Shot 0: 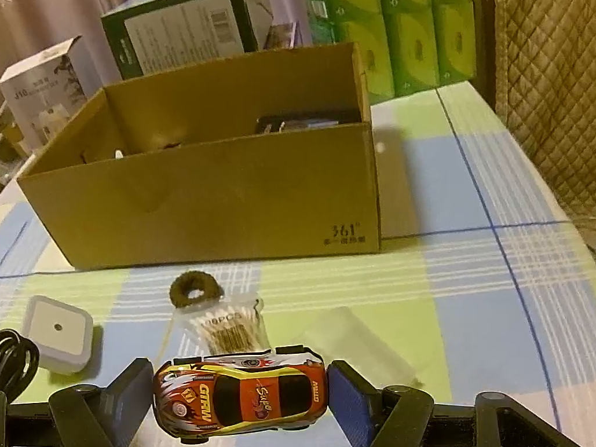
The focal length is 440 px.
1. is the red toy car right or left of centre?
Left
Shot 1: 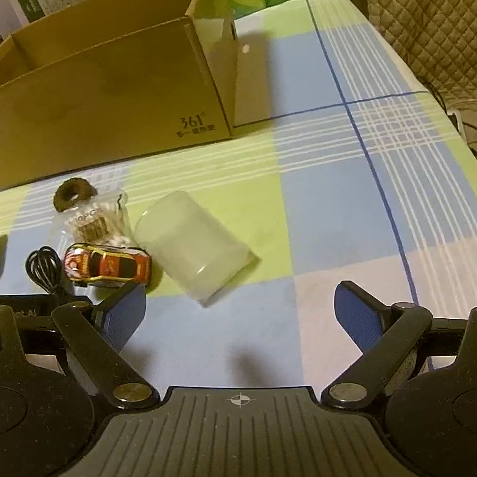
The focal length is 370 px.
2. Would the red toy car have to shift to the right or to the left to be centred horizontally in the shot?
Right
